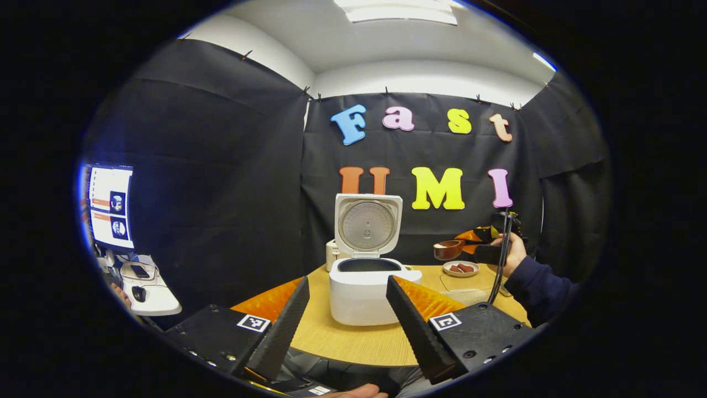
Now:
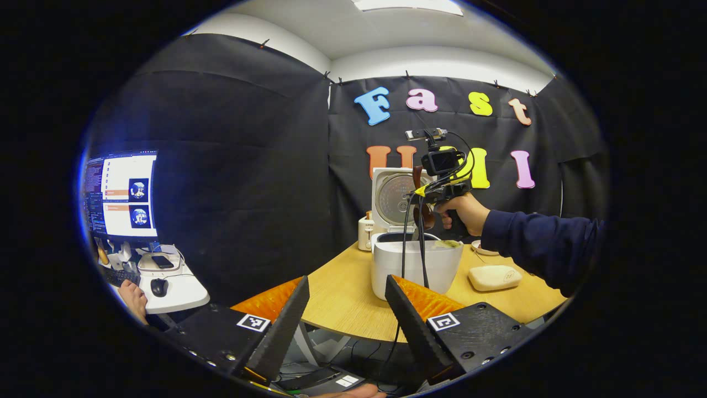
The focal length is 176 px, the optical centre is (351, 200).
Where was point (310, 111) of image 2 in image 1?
[286, 129]
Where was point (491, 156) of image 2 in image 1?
[467, 175]
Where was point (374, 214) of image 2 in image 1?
[338, 240]
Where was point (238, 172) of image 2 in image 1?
[210, 189]
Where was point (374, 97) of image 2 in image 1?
[351, 115]
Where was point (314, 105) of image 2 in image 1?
[290, 122]
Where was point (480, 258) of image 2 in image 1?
[452, 281]
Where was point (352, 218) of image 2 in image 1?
[322, 239]
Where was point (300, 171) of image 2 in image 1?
[272, 190]
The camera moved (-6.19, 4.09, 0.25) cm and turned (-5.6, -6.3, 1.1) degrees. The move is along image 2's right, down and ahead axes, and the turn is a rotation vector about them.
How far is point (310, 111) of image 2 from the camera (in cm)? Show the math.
Same point in image 1: (286, 129)
Lens distortion: too large to triangulate
Estimated depth ≈ 101.5 cm
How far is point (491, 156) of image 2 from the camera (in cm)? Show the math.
Same point in image 1: (467, 175)
Lens distortion: too large to triangulate
Estimated depth ≈ 88.2 cm
